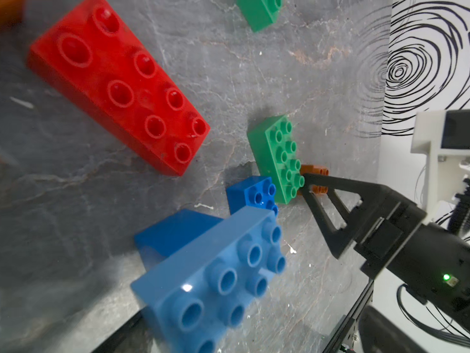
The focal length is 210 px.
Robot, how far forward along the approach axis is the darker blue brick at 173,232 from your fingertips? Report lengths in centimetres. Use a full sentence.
The axial distance from the jaws to the darker blue brick at 173,232 is 2.5 centimetres.

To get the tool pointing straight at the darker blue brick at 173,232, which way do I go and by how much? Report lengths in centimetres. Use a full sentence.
Depth aside, aligning with the darker blue brick at 173,232 needs a move of 4.1 centimetres to the left and 2.4 centimetres up.

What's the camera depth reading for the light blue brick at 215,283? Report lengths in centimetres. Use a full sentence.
In camera coordinates, the light blue brick at 215,283 has a depth of 7.7 centimetres.

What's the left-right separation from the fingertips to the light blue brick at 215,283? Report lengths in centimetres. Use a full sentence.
The side-to-side move that centers the gripper on the light blue brick at 215,283 is 1.4 centimetres to the left.

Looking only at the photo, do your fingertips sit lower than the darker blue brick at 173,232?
Yes.

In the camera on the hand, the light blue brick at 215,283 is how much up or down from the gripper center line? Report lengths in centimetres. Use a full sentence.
The up/down offset of the light blue brick at 215,283 from the tool axis, in the gripper's own frame, is 2.7 centimetres up.

